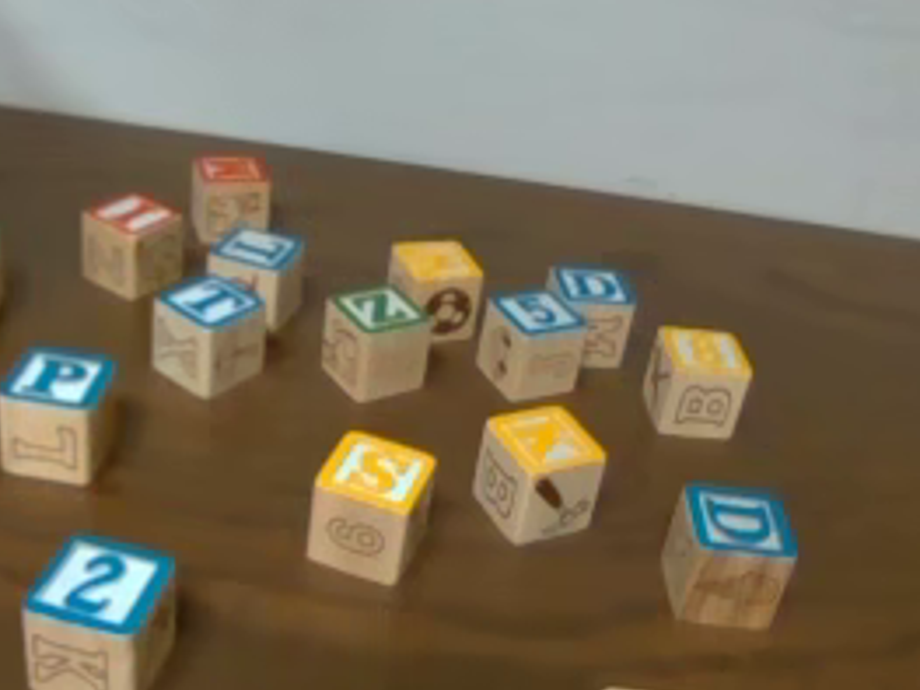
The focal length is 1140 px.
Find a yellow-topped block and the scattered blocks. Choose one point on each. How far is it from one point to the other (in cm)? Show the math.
Yellow-topped block: at (372, 495), depth ≈ 33.3 cm
Scattered blocks: at (229, 281), depth ≈ 42.1 cm
Gap across the image ≈ 8.8 cm
Depth gap = 42.1 - 33.3 = 8.8 cm
Distance = sqrt(gap across the image^2 + depth gap^2) = sqrt(8.8^2 + 8.8^2) = 12.4 cm
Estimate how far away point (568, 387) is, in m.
0.444
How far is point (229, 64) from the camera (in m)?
0.599
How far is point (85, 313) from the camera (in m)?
0.449
